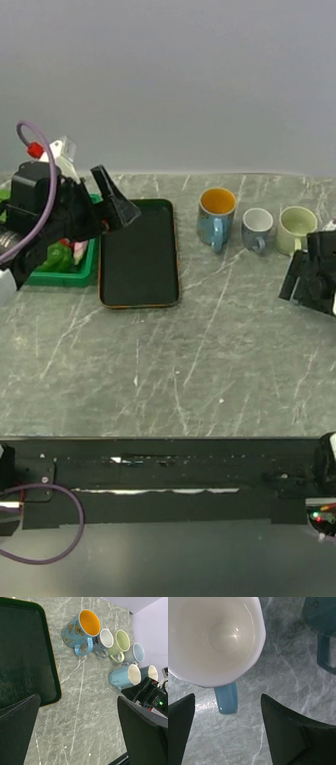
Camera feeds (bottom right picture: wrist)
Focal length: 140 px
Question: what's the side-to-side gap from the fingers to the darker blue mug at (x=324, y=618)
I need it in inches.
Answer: right: 4 in

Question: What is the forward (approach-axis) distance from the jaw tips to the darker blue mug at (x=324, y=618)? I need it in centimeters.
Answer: 5 cm

